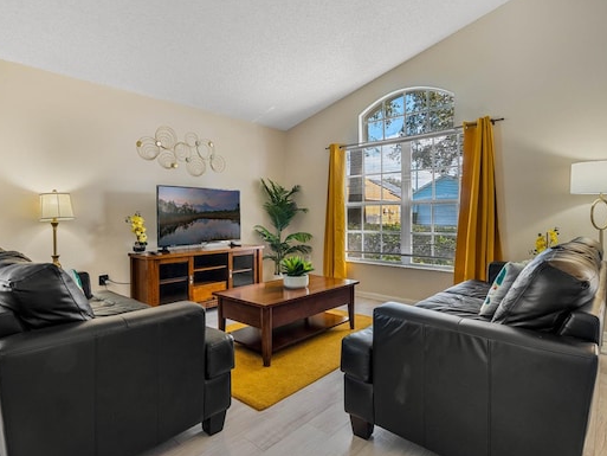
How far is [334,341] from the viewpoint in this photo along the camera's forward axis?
3.10m

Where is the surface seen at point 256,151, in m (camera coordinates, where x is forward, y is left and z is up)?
(5.28, 0.70, 1.13)

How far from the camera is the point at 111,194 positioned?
3.77 m

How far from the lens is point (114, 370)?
4.69 ft

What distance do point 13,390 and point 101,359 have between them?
0.28 metres

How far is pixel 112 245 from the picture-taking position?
3782 mm

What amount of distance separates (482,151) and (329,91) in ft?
6.60

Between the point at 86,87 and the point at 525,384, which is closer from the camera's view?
the point at 525,384

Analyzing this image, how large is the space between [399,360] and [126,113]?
3716 millimetres

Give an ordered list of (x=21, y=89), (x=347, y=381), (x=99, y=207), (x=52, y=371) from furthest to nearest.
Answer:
(x=99, y=207)
(x=21, y=89)
(x=347, y=381)
(x=52, y=371)

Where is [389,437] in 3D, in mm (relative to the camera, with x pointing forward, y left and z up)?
(1817, -418, -1021)

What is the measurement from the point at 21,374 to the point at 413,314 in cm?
151

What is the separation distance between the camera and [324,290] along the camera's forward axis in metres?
3.08

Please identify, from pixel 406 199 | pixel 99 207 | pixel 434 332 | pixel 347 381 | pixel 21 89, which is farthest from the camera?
pixel 406 199

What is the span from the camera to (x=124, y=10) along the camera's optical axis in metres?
2.70

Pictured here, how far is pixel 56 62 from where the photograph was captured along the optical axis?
314cm

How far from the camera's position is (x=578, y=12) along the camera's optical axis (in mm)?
3386

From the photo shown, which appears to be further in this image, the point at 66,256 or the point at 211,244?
the point at 211,244

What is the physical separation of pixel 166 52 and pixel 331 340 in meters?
3.02

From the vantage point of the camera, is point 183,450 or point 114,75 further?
point 114,75

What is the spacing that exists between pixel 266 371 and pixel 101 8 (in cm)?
294

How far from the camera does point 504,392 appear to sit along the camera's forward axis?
54.9 inches

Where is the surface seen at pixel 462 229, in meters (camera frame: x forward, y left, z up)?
(4.02, -1.72, -0.01)
